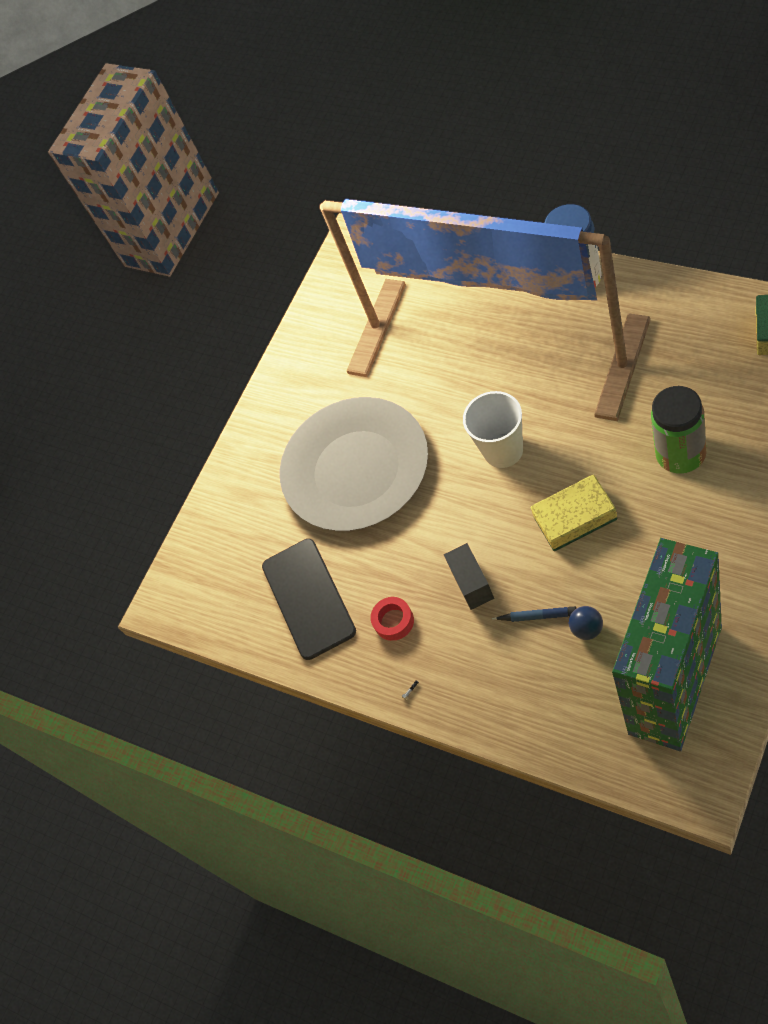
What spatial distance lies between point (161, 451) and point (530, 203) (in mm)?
1015

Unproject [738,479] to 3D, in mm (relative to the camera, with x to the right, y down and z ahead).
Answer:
(430, -39, 1538)

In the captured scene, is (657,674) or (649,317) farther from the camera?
(649,317)

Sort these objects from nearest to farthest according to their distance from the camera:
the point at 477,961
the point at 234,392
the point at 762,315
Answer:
the point at 477,961, the point at 762,315, the point at 234,392

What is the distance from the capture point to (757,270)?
2671 millimetres

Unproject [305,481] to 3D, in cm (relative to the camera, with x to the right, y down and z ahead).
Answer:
(-10.4, -4.0, 168.1)

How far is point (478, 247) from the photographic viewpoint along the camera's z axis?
4.954 feet

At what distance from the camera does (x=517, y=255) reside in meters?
1.495

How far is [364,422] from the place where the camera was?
5.587 ft

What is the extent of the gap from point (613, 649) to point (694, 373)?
1.280 ft

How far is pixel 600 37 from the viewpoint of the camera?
122.02 inches

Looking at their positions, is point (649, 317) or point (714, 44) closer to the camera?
point (649, 317)

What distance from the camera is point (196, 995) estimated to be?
225.1 cm

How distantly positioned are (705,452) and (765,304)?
0.216 m

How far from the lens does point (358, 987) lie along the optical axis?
2188mm

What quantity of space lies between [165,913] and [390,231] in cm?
140.2

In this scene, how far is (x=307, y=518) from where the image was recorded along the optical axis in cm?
163.9
